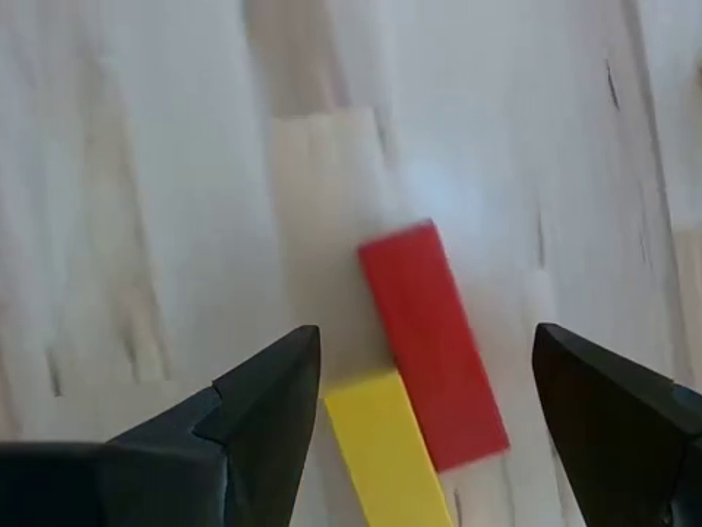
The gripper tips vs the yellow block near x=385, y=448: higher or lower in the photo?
higher
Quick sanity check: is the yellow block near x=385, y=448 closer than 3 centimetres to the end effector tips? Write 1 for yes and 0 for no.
0
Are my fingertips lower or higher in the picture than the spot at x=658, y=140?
lower
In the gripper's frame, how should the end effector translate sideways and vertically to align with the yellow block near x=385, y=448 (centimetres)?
left: 0.9 centimetres / down: 4.5 centimetres
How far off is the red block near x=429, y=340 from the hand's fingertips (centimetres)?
3.7 centimetres
